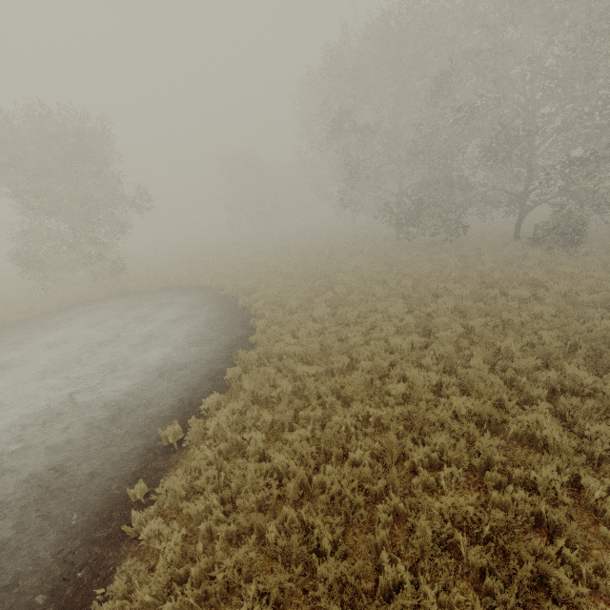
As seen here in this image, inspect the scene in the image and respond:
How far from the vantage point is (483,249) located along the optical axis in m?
20.7

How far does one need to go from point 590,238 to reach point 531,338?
53.4ft

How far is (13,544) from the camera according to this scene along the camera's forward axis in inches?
195

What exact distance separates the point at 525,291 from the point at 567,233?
929 centimetres

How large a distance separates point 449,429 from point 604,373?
177 inches

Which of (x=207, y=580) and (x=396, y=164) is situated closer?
(x=207, y=580)

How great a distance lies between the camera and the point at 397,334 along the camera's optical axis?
10547 millimetres

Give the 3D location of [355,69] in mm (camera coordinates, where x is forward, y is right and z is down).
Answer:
(21438, 3584, -16581)

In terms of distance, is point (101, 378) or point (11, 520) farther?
point (101, 378)

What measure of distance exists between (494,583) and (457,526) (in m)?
0.83

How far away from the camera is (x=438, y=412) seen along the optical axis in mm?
5918

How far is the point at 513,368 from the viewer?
25.0 ft

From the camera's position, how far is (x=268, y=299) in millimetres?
14438

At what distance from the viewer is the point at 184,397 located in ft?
27.4

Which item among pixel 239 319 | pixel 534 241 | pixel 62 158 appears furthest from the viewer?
pixel 534 241

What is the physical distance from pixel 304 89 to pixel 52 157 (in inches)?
1076

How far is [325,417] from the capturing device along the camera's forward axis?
696 cm

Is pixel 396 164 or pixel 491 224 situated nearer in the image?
pixel 396 164

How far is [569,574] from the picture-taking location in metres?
3.54

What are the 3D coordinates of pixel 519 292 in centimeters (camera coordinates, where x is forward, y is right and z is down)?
(1148, 809, -48)

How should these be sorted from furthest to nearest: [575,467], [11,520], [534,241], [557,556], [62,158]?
1. [534,241]
2. [62,158]
3. [11,520]
4. [575,467]
5. [557,556]

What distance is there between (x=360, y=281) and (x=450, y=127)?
10254 mm
